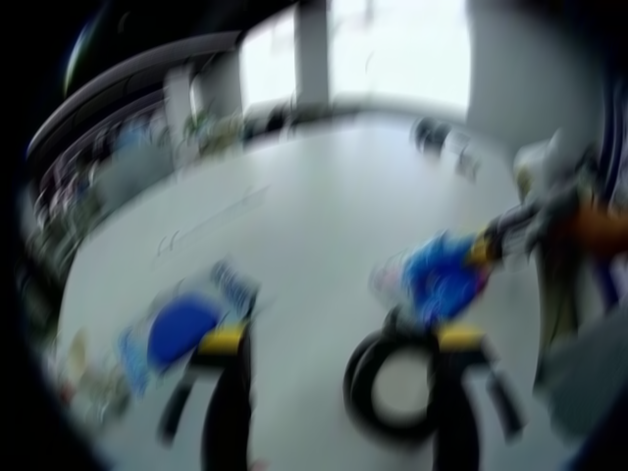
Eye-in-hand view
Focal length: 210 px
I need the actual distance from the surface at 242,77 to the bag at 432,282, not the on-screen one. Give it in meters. Somewhere around 4.885 meters.
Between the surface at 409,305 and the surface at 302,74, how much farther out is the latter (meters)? I'd say 2.081 meters.
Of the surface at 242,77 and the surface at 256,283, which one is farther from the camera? That would be the surface at 242,77.
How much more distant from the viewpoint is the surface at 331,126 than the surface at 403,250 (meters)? It's 0.875 meters deeper.
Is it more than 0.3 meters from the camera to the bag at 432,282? No
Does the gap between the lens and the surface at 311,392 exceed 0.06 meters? Yes
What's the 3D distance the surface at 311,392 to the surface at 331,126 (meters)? I'd say 1.325 meters.
